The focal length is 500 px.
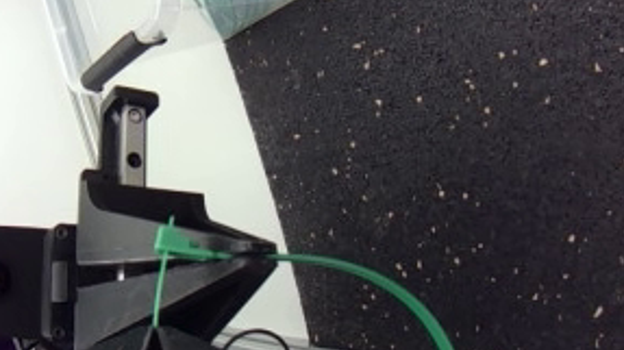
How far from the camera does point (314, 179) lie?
49.0cm

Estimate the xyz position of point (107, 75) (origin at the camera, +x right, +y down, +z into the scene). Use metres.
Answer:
(-0.155, -0.080, 0.356)

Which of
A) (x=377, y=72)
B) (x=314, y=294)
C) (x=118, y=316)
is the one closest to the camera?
(x=118, y=316)

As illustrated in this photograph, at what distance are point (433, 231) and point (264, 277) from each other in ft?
1.019

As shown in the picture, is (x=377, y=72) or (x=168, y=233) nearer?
(x=168, y=233)

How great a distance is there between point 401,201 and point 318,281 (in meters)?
0.147

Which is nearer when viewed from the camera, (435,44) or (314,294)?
(435,44)

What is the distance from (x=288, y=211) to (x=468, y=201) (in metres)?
0.208

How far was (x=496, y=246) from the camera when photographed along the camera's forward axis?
375mm

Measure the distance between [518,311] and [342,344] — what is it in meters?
0.213

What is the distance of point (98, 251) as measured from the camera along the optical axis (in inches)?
5.80

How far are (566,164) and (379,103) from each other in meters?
0.166

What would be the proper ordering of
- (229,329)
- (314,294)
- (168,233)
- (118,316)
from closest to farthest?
1. (168,233)
2. (118,316)
3. (314,294)
4. (229,329)

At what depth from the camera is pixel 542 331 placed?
0.358 meters

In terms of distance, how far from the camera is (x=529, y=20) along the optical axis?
0.313m

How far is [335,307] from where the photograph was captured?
512 mm

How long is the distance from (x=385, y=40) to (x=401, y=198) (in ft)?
0.437

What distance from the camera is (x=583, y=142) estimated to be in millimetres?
309

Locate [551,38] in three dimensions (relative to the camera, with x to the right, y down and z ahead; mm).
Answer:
(172, -93, 307)

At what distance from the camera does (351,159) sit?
45.4 centimetres

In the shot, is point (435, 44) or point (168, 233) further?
point (435, 44)

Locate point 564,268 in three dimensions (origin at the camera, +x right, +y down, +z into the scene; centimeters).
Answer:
(19.7, 6.4, 33.8)

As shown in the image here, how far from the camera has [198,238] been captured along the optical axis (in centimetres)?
11.8
